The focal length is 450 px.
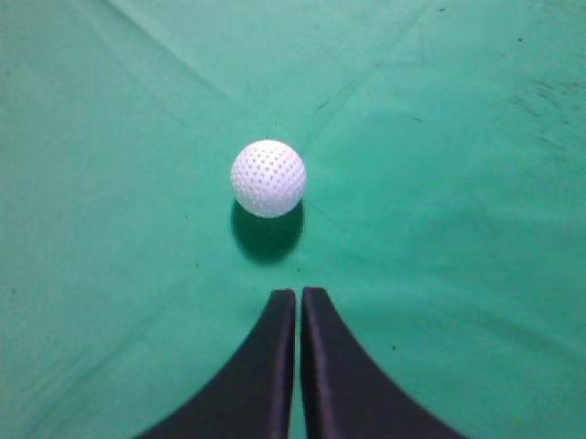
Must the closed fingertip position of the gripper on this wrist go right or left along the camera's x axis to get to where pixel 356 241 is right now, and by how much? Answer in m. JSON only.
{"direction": "right", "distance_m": 0.033}

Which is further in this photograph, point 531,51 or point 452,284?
point 531,51

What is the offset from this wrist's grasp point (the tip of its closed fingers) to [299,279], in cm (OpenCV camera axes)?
(0.1, 1.0, 12.7)

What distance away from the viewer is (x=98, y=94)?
273 mm

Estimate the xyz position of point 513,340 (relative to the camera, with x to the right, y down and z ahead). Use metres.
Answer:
(0.118, 0.073, 0.243)

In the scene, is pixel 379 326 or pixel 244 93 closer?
pixel 379 326

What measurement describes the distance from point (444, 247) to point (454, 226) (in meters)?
0.014

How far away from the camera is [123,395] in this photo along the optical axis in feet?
0.758

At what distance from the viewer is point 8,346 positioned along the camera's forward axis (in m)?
0.235

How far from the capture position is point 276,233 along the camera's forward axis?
0.833 ft

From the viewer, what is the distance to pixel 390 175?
26.5 centimetres

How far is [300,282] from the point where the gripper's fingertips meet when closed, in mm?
127

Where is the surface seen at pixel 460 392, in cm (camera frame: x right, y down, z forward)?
(8.7, 9.8, 23.6)

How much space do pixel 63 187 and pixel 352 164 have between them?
0.545 ft

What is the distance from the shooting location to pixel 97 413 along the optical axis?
22.9 centimetres

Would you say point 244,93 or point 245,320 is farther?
point 244,93

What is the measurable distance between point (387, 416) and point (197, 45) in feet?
0.867

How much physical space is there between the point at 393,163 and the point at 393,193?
0.019m

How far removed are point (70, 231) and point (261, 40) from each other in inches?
6.34

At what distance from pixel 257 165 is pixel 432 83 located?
0.432 feet

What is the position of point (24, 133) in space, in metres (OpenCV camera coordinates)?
(-0.157, -0.041, 0.265)

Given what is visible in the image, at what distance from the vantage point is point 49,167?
260 millimetres

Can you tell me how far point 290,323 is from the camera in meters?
0.097

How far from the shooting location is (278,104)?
0.901 ft

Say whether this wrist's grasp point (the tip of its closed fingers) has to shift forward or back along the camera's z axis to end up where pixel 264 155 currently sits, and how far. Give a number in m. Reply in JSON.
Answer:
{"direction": "forward", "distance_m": 0.104}
